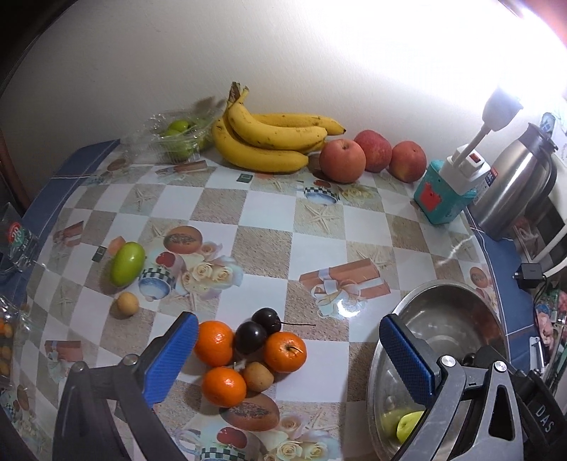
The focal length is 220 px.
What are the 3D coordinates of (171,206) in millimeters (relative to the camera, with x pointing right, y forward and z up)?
(-160, 266, 59)

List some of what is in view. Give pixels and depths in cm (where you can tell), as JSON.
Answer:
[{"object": "small tan round fruit", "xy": [128, 303], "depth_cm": 17.1}, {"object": "teal box", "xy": [443, 197], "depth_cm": 26.0}, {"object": "small brown oval fruit", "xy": [258, 376], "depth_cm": 15.1}, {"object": "steel flask", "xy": [514, 192]}, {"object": "smooth green oval fruit", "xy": [128, 263], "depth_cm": 18.5}]

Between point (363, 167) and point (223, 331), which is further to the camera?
point (363, 167)

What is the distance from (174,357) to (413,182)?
17.62 inches

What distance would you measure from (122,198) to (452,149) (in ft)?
2.206

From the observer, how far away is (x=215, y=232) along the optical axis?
0.821 ft

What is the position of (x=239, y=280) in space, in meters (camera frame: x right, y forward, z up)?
(-0.049, 0.220, -0.032)

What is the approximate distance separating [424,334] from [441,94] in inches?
17.71

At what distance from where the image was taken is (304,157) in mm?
310

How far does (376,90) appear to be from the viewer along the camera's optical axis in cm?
30.7

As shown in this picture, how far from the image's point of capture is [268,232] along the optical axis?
0.256m

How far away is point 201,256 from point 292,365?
0.494 ft

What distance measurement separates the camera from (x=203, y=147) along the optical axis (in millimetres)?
336

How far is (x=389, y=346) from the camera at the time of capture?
0.305 ft

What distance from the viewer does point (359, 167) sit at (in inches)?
11.61

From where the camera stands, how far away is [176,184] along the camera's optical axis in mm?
290

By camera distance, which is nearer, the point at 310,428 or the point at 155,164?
the point at 310,428

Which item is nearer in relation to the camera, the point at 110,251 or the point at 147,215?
the point at 110,251
